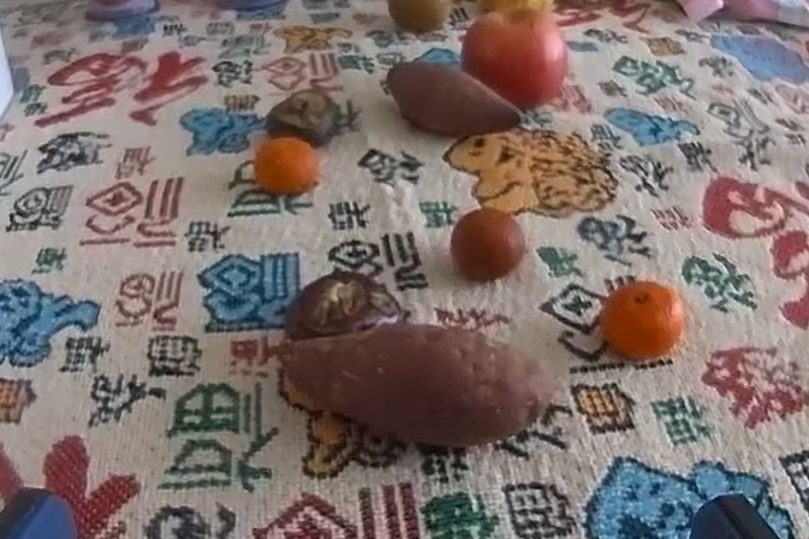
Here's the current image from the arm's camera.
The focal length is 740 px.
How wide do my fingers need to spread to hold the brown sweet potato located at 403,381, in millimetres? 39 mm
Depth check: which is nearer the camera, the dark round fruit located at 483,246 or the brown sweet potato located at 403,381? the brown sweet potato
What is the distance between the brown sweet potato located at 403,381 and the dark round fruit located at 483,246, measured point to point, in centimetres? 9.1 cm
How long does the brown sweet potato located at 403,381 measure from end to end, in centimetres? 9.2 cm
